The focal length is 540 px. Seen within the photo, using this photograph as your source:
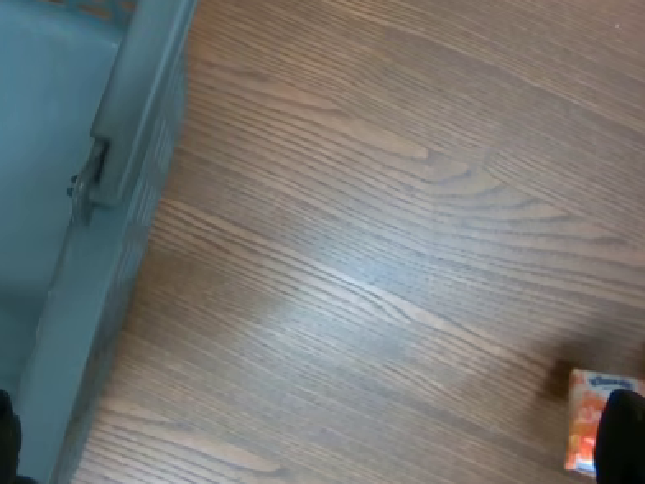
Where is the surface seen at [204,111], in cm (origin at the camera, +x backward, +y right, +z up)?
(-42.7, -9.6, 10.6)

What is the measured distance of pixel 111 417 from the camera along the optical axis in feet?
1.35

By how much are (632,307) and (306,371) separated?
0.28 meters

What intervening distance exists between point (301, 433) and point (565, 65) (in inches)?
15.03

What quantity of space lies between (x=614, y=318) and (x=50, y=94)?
495mm

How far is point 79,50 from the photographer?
39.6 centimetres

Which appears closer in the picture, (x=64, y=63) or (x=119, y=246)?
(x=119, y=246)

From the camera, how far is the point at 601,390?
42.2 centimetres

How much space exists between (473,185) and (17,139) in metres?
0.37

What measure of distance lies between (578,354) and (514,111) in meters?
0.21

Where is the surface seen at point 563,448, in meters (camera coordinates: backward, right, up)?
(-0.460, 0.199, -0.172)

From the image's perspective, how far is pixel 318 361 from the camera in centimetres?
43.4

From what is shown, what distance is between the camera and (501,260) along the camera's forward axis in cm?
45.8

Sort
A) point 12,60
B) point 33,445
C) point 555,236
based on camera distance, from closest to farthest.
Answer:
point 33,445 < point 12,60 < point 555,236

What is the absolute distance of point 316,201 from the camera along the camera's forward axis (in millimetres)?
438

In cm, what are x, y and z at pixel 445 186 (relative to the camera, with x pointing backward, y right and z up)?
(-45.3, 10.1, 4.6)

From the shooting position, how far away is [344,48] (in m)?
0.45

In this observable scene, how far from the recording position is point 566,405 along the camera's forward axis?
0.46 metres

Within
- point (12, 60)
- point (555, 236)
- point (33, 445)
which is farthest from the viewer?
point (555, 236)

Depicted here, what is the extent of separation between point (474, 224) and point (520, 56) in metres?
0.15

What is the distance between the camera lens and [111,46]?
399 mm

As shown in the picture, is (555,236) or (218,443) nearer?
(218,443)

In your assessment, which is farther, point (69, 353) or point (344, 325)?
point (344, 325)
